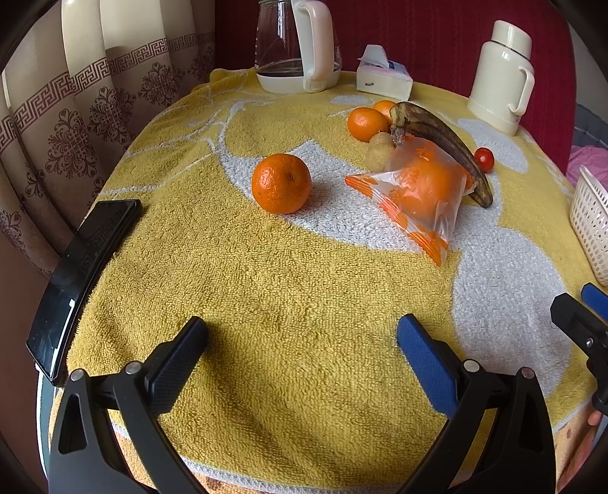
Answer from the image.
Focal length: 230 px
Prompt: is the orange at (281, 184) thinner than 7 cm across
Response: Yes.

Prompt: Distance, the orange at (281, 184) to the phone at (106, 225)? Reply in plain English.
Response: That's roughly 15.3 cm.

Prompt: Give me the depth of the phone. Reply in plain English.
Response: Approximately 14.4 cm.

